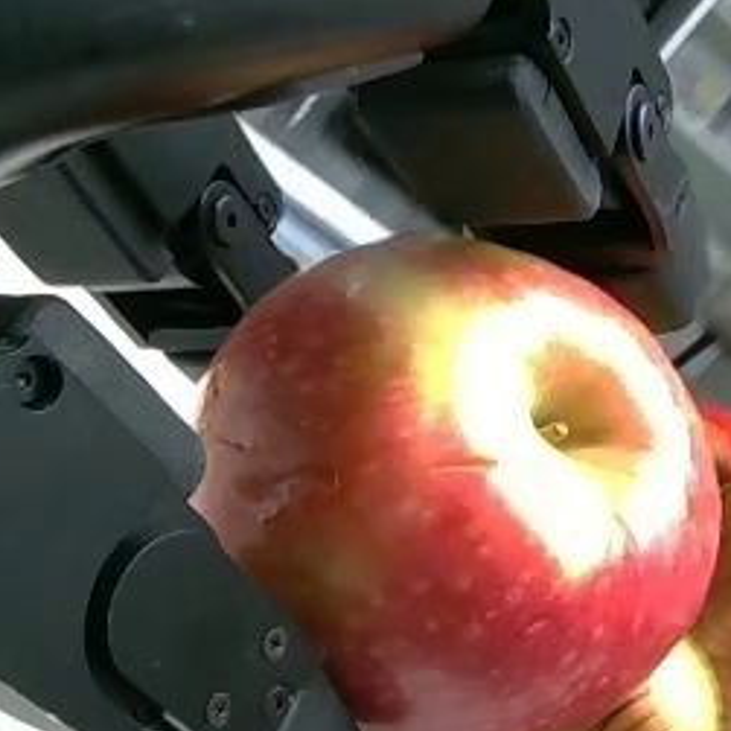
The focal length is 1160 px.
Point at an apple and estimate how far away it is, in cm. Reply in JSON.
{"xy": [458, 473], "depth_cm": 12.7}
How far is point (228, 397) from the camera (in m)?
0.14
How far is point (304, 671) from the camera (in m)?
0.11
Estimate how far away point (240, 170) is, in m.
0.17
